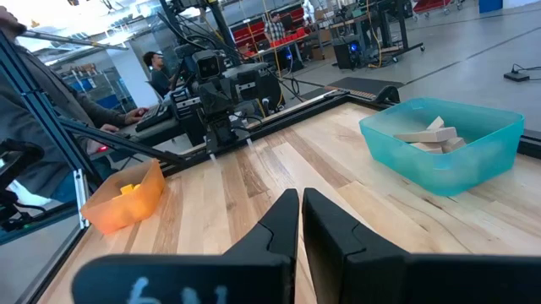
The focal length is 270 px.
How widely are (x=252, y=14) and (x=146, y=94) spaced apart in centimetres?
193.4

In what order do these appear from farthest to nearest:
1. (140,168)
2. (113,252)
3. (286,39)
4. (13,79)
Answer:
(286,39) > (140,168) > (13,79) > (113,252)

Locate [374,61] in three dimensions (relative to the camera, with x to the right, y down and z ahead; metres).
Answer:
(1.226, -1.119, 3.326)

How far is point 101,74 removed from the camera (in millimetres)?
3884

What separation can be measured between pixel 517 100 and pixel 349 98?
5.938 ft

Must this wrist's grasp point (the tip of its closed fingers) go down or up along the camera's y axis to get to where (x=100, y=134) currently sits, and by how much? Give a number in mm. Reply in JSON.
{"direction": "up", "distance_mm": 62}

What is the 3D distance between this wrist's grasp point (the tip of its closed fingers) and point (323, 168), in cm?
39.9

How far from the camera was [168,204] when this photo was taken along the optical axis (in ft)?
1.925

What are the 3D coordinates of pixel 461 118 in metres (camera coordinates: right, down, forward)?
(0.278, -0.052, 0.403)

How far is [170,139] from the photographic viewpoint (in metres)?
1.177

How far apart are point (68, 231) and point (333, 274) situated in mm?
791

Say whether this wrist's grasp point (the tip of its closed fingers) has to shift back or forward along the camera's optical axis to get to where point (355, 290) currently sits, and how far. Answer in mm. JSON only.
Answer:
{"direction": "back", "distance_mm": 55}

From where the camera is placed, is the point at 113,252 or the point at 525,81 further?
the point at 525,81

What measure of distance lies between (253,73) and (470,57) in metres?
3.237

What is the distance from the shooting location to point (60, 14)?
11.778 feet

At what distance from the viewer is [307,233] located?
91 mm

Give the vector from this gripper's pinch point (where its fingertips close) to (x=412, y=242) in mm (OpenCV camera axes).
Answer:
(140, 78, 187)

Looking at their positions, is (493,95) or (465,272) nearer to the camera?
(465,272)

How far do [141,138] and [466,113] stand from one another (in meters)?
1.097

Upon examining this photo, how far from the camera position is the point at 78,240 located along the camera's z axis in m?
0.580

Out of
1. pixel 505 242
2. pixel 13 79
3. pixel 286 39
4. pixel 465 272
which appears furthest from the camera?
pixel 286 39

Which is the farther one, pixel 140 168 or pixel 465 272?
pixel 140 168

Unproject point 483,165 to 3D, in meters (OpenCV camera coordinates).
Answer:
(0.249, 0.015, 0.322)

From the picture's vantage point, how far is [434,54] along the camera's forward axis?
3.212 m

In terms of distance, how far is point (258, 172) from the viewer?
1.891 ft

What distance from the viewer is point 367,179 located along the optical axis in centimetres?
42.5

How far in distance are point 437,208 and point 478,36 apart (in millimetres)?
3997
